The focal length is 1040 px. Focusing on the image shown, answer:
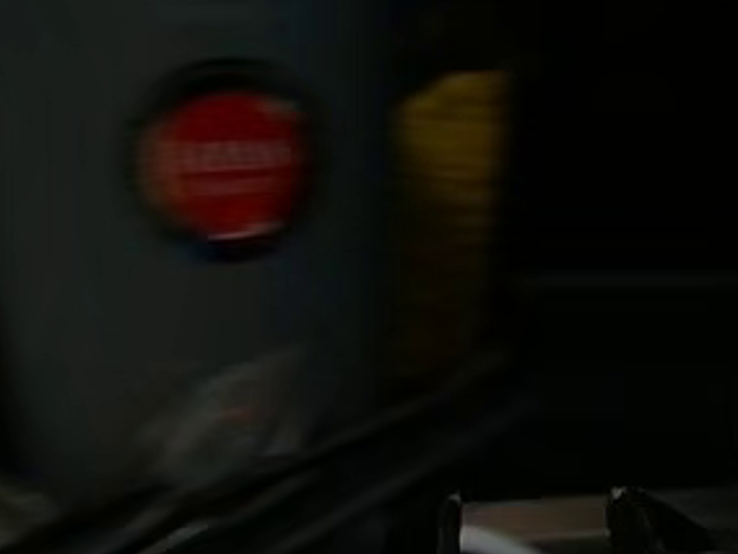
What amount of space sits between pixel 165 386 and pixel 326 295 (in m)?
0.05

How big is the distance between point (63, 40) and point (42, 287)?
65 mm

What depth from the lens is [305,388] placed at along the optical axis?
285 millimetres

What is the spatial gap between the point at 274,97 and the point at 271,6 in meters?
0.02

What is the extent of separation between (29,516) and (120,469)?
0.04 m

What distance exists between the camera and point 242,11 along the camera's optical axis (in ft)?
0.86

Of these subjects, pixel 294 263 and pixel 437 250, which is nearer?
pixel 294 263

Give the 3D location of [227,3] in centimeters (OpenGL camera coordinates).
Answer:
(-3.2, 6.3, -26.0)

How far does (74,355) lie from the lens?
28.9 cm

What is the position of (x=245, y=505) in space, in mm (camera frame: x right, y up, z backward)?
(-27, -52, -234)

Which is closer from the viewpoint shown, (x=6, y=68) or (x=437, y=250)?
(x=6, y=68)

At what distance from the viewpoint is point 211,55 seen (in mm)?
261

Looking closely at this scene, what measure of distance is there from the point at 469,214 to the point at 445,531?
0.35 m

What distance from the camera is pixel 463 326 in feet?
1.50

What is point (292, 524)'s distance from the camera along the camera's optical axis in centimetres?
23.0

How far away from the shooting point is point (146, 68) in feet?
0.85

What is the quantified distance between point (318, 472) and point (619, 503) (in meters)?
0.14

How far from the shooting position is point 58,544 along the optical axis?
23.9 centimetres

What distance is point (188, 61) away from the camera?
261 millimetres

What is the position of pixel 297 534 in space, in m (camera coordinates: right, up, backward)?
(-0.015, -0.058, -0.229)
